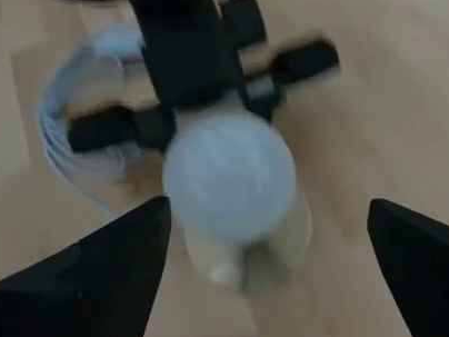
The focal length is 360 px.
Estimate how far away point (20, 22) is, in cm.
39.3
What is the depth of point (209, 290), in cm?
26.7
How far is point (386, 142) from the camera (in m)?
0.297
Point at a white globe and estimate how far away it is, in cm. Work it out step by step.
Position in the image: (229, 166)
Edge pixels: (163, 179), (295, 179)
Size in pixels = 295 − 163 = 132 px
Physical size ≈ 5.8 cm
Depth = focal length × physical size / size in pixels = 360 × 5.8 / 132 = 15.8 cm
